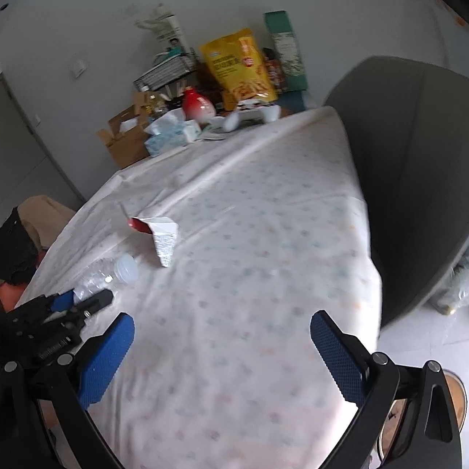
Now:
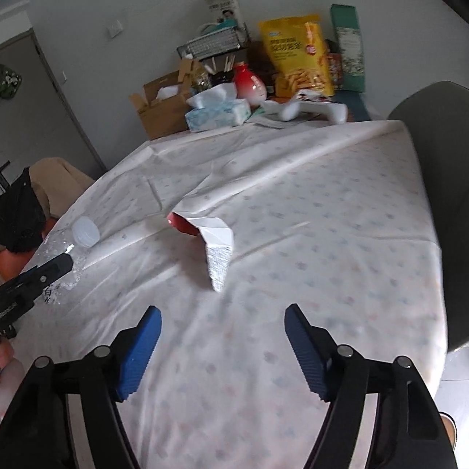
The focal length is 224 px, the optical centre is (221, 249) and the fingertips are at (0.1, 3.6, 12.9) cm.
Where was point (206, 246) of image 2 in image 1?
[153, 234]
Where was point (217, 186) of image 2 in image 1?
[167, 195]
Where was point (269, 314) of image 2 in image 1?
[202, 274]
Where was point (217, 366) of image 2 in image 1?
[166, 318]
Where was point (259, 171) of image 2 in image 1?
[199, 177]
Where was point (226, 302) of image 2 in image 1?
[172, 273]
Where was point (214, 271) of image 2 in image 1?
[161, 251]
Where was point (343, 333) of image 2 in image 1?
[259, 277]
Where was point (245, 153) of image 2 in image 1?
[190, 165]
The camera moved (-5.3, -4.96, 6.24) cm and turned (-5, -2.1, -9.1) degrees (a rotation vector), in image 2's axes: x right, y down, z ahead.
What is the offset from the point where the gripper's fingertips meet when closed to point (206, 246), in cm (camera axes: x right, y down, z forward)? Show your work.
Same point in image 1: (153, 234)
Lens distortion: small
Corrected for the turn = (153, 234) rotated by (5, 2.1, 9.1) degrees = (166, 205)
Shift in y = 205 - 246 = -41 px
Pixels from centre = 205 - 249 = -44 px
Depth = (focal length * move down - pixels from centre * move ahead) / shift = (224 * (-4.96) - (-44) * 6.24) / (-41) = (-1111.04 - (-274.56)) / (-41) = -836.48 / (-41) = 20.4 cm
Right of the camera = (x - centre x) * depth / focal length = (206 - 221) * 20.4 / 224 = -1.4 cm
Down from the camera = (y - centre y) * depth / focal length = (246 - 249) * 20.4 / 224 = -0.3 cm
From the fingertips = (right, down, depth) - fingertips = (-1.4, -0.3, 20.4) - (0.1, 3.6, 12.9) = (-1.5, -3.9, 7.5) cm
Between the fingers? no
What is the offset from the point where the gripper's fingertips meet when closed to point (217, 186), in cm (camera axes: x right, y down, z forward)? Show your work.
Same point in image 1: (167, 195)
Lens distortion: small
Corrected for the turn = (167, 195) rotated by (5, 2.1, 9.1) degrees = (185, 167)
Shift in x = 185 - 217 = -32 px
Pixels from centre = 185 - 221 = -36 px
Depth = (focal length * move right - pixels from centre * move ahead) / shift = (224 * (-5.3) - (-36) * 6.24) / (-32) = (-1187.2 - (-224.64)) / (-32) = -962.56 / (-32) = 30.1 cm
Right of the camera = (x - centre x) * depth / focal length = (217 - 221) * 30.1 / 224 = -0.5 cm
Down from the camera = (y - centre y) * depth / focal length = (186 - 249) * 30.1 / 224 = -8.5 cm
From the fingertips = (right, down, depth) - fingertips = (-0.5, -8.5, 30.1) - (0.1, 3.6, 12.9) = (-0.6, -12.1, 17.2) cm
Between the fingers? no
